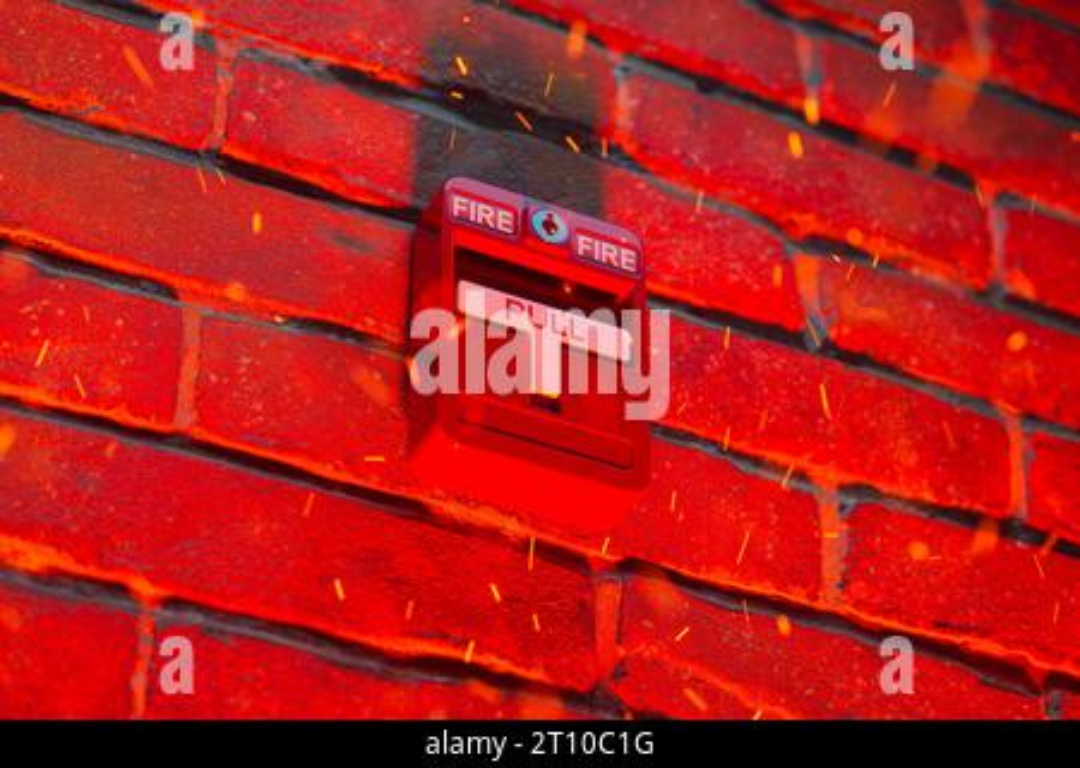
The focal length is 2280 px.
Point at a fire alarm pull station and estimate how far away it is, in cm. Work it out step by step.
Position in the image: (541, 308)
Opposite edges: (466, 178), (594, 478)
Size in pixels = √((594 − 466)² + (478 − 178)²) = 326 px
Physical size ≈ 11.2 cm
Distance from the camera = focal length × physical size ÷ size in pixels = 2280 × 11.2 ÷ 326 = 78.3 cm
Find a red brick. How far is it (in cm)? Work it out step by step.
Position in the image: (514, 164)
Opposite edges: (236, 97), (788, 274)
Size in pixels = √((788 − 236)² + (274 − 97)²) = 580 px
Physical size ≈ 21.9 cm
Distance from the camera = focal length × physical size ÷ size in pixels = 2280 × 21.9 ÷ 580 = 86.1 cm
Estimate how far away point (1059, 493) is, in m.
0.899
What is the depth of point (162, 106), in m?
0.819
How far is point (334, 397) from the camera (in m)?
0.802
